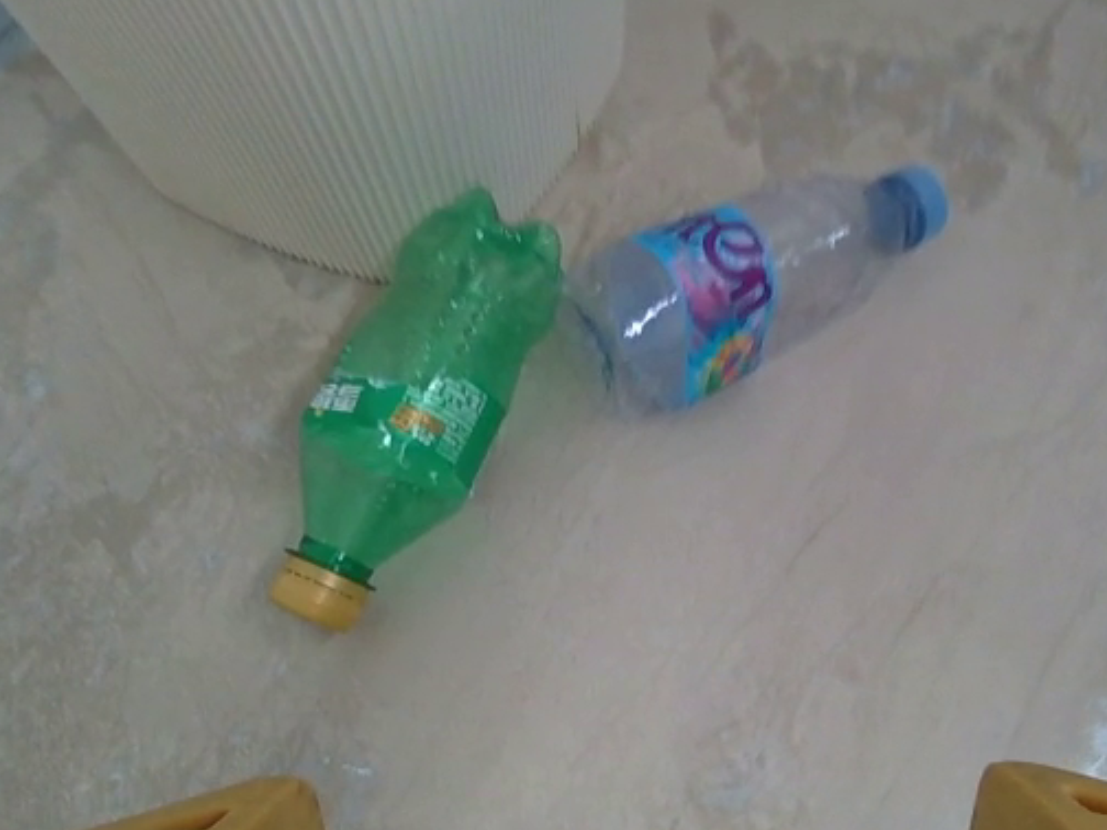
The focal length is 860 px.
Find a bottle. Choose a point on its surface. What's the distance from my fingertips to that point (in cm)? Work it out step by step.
Where the fingertips would meet: at (639, 805), depth ~ 9.4 cm
Bottle: at (400, 427), depth ~ 27.5 cm
Forward = object depth - fingertip depth = 27.5 - 9.4 = 18.1 cm
Right of the fingertips ~ -7.5 cm
Down from the fingertips ~ -5.5 cm
Distance = sqrt(forward**2 + right**2 + down**2) = sqrt(18.1**2 + (-7.5)**2 + (-5.5)**2) = 20.3 cm
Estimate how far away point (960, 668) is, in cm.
29.3
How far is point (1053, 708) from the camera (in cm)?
28.7
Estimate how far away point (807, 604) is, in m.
0.304
